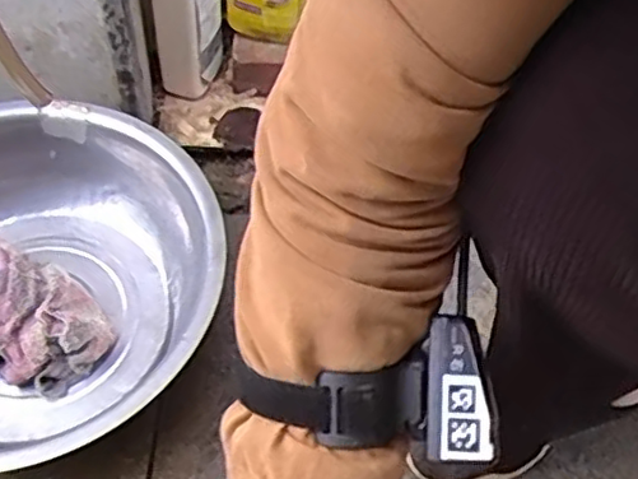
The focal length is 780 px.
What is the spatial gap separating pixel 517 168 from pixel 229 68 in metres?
0.661

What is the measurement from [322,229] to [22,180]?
1.689ft

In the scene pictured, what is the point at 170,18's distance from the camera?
84.4cm

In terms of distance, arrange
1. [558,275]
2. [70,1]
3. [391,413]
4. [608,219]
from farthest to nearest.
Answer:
[70,1] → [391,413] → [558,275] → [608,219]

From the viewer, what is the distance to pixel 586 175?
283 millimetres

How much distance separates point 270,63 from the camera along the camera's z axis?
2.876 feet

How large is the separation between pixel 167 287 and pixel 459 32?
1.713 feet

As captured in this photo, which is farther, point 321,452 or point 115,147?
point 115,147

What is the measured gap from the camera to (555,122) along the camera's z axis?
0.929 feet

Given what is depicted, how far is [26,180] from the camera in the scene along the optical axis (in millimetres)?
753

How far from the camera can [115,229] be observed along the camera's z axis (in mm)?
774

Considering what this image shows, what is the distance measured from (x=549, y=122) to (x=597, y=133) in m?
0.017

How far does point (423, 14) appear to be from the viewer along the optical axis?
0.898 ft

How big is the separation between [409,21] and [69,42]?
0.559 meters

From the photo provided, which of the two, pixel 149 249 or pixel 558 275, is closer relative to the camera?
pixel 558 275

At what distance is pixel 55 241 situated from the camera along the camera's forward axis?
76.4cm

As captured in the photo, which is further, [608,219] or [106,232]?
[106,232]

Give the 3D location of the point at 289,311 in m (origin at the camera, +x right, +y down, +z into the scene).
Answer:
(-0.013, 0.031, 0.340)

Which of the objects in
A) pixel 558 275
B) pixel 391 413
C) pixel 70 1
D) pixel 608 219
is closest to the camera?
pixel 608 219

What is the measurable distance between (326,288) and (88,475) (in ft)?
1.308

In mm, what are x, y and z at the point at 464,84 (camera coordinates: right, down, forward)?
(54, -57, 290)

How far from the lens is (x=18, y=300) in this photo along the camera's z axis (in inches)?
25.66

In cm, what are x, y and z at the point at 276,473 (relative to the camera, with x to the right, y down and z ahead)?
(-1.9, 10.5, 35.0)
